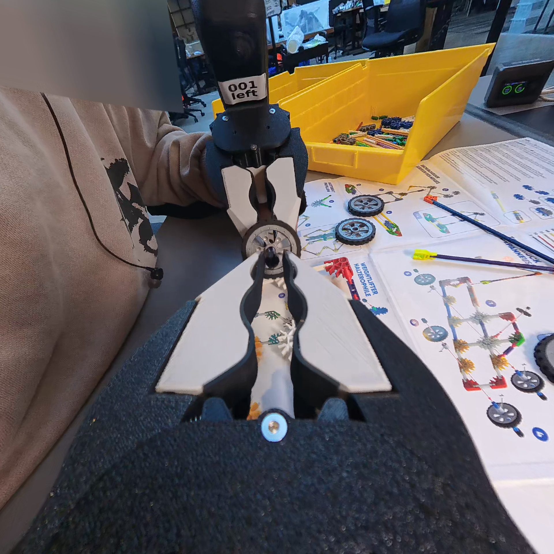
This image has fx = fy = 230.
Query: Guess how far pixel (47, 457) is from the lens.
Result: Depth: 0.18 m.
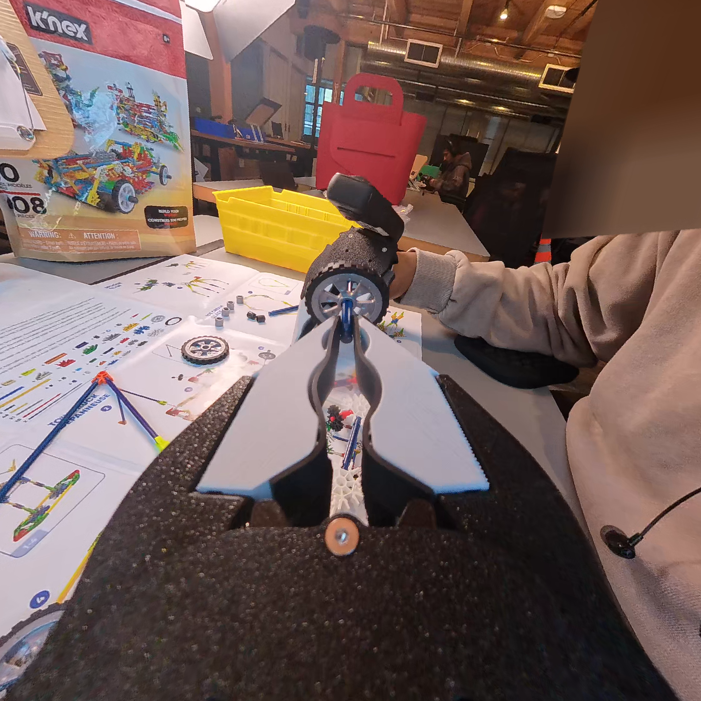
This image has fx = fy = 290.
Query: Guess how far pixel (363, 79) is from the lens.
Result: Depth: 0.84 m.
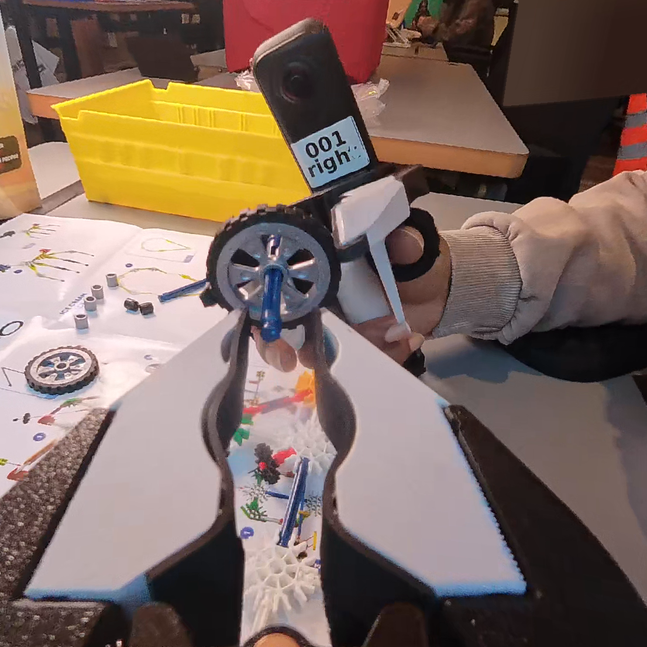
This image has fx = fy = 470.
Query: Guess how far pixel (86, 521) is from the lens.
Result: Depth: 0.07 m.
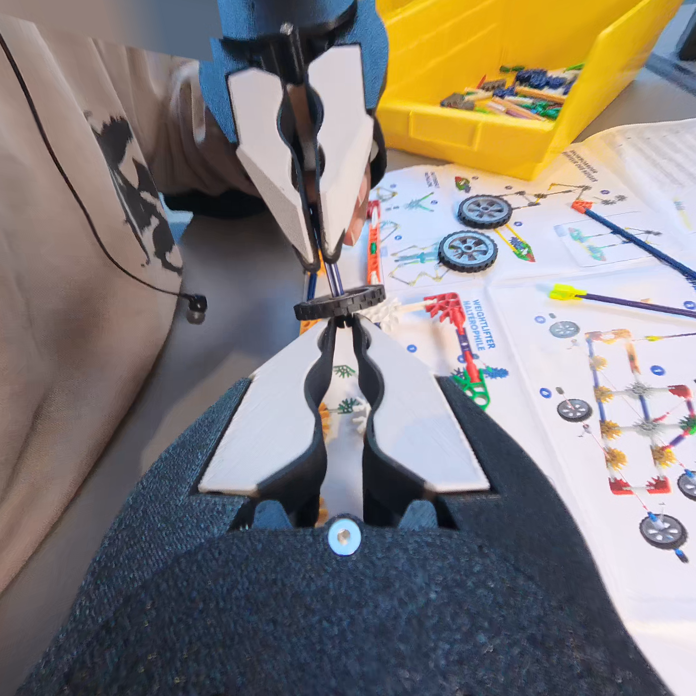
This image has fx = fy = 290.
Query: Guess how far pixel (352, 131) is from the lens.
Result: Depth: 0.13 m.
